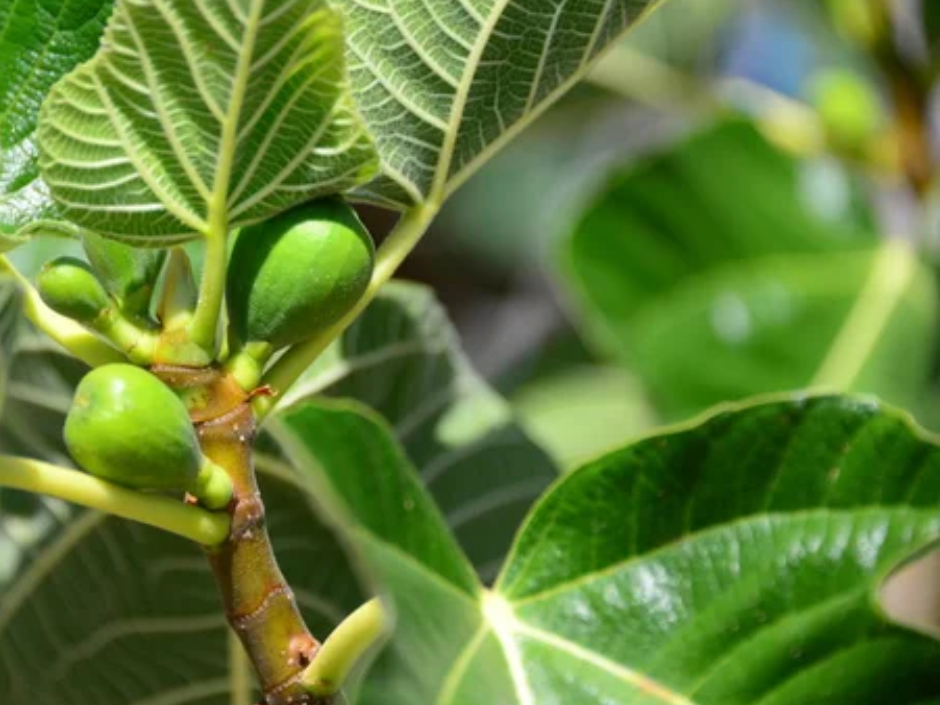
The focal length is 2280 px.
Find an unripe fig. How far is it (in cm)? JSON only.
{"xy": [140, 434], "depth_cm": 43.5}
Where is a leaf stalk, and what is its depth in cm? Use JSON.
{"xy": [334, 332], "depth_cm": 47.7}
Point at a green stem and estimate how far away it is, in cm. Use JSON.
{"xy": [103, 497], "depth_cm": 45.3}
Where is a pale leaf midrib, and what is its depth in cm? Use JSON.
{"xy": [242, 78], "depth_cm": 44.6}
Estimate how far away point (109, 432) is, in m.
0.437
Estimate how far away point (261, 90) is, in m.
0.450
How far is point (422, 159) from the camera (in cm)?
49.0
